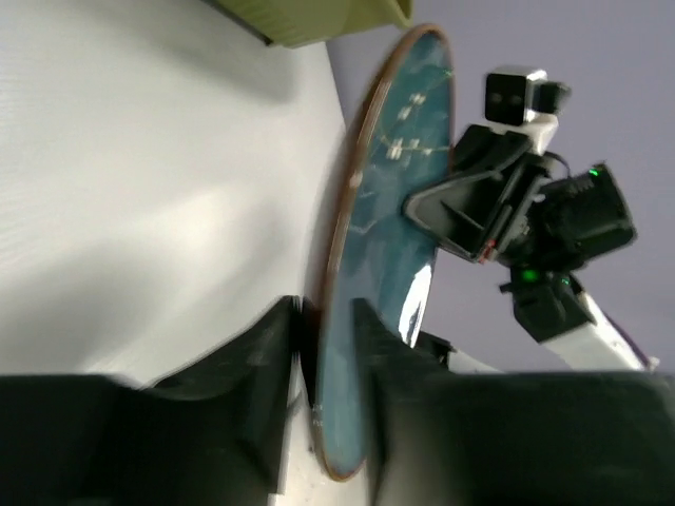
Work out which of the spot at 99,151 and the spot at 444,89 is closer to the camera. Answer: the spot at 444,89
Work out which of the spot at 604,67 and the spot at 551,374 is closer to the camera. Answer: the spot at 551,374
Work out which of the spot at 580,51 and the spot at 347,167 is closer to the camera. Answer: the spot at 347,167
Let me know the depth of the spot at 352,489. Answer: 58.4 cm
